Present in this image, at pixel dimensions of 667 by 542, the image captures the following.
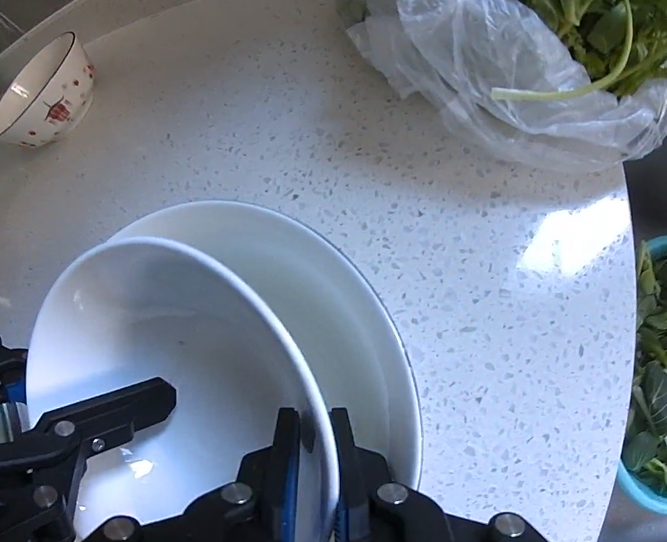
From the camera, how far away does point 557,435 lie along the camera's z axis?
12.7 centimetres

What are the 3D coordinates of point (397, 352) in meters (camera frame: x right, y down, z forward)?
(0.018, 0.023, 0.106)

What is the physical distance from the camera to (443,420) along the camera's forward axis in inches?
5.51

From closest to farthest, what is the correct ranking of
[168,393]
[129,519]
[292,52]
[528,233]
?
[129,519]
[168,393]
[528,233]
[292,52]

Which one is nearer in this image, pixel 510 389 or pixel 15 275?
pixel 510 389

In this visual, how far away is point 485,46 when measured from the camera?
0.120m

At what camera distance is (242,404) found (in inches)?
5.39

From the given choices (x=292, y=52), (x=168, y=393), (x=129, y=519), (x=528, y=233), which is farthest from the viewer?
(x=292, y=52)

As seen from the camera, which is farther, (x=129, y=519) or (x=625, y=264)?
(x=625, y=264)

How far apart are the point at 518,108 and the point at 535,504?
0.157 metres

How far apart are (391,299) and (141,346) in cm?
10.3

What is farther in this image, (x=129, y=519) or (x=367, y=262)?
(x=367, y=262)

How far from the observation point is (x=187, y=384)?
0.138 m

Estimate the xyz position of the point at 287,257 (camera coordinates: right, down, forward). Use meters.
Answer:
(-0.014, -0.004, 0.119)

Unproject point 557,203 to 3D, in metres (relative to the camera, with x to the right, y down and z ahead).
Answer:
(0.104, -0.035, 0.157)

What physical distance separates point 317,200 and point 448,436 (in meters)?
0.120

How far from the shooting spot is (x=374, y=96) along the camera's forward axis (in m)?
0.200

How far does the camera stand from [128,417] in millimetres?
107

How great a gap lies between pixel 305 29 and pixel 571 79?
0.189 meters

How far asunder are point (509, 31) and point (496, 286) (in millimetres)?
104

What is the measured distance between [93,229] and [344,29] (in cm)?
21.9

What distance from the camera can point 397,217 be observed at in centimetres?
17.1

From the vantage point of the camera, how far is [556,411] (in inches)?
5.12
